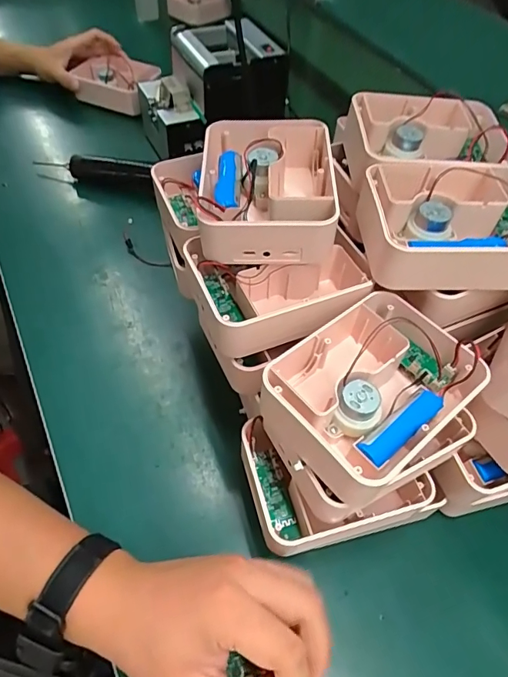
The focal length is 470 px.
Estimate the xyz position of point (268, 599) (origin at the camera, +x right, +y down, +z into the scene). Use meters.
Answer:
(0.009, 0.159, 0.284)

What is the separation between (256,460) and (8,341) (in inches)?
20.31

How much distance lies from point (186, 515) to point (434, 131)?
0.386 meters

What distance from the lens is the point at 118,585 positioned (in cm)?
30.3

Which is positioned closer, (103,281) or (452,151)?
(452,151)

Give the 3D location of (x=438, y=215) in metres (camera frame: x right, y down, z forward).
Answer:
(0.131, -0.087, 0.331)

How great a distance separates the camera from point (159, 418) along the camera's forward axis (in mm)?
458

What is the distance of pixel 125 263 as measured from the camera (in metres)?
0.595

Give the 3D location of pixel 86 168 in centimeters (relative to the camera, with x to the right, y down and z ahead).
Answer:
(-23.3, -23.6, 65.0)

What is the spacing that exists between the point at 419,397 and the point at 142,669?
9.39 inches

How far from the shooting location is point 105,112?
0.803m

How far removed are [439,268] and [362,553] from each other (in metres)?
0.242

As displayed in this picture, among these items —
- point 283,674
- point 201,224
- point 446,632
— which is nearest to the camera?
point 283,674

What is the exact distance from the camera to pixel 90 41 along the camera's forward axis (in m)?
0.754

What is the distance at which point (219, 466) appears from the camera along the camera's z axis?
0.434m

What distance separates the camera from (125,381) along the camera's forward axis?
476 mm

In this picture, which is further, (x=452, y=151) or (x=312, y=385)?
(x=452, y=151)

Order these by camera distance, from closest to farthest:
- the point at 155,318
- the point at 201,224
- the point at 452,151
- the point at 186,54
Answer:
the point at 201,224, the point at 452,151, the point at 155,318, the point at 186,54

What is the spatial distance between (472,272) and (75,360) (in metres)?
0.376

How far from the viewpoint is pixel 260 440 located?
370 millimetres

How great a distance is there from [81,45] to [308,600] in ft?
2.763

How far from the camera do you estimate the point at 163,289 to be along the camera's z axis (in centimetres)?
55.1

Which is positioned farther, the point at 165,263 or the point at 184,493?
the point at 165,263
